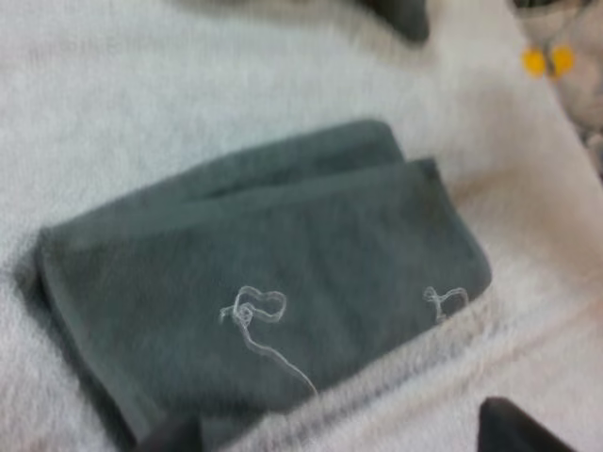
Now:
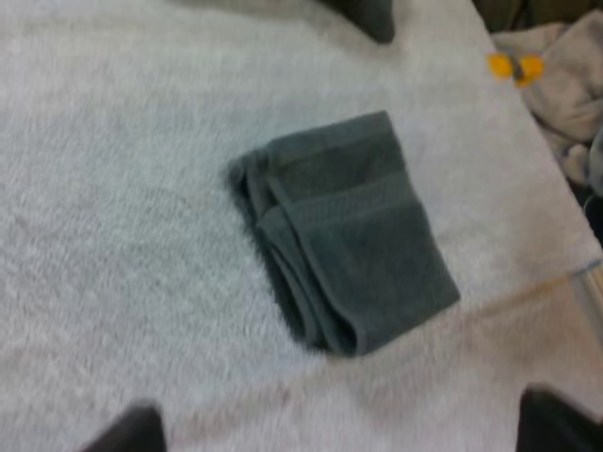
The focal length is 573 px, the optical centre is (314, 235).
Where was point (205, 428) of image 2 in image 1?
out of view
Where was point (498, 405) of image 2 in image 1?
out of view
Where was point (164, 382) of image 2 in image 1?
out of view
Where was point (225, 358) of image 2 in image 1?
out of view
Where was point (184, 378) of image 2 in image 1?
out of view
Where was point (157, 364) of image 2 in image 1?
out of view
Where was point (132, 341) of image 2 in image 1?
out of view
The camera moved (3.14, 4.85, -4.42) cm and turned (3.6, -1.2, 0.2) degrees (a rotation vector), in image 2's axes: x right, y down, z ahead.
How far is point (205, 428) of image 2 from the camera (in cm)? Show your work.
Same point in image 1: out of view, so can't triangulate
Depth ≈ 28.8 cm
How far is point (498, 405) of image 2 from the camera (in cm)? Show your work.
Same point in image 1: out of view, so can't triangulate
Depth ≈ 41.6 cm
